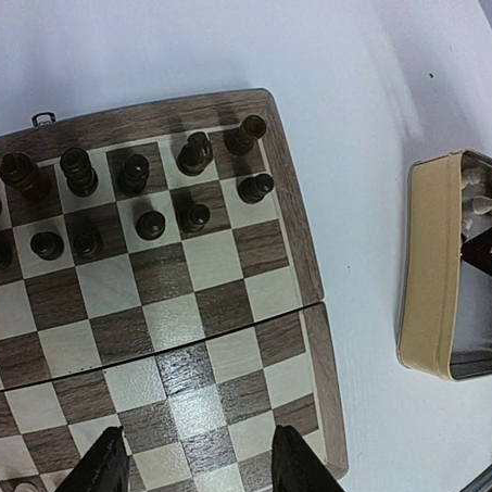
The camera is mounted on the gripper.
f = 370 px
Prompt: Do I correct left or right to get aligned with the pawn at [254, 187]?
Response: right

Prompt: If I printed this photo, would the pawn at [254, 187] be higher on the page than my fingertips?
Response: yes

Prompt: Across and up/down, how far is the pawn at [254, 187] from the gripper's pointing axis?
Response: 0.028 metres to the right; 0.036 metres up

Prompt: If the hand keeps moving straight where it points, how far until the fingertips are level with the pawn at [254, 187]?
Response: 0.131 metres

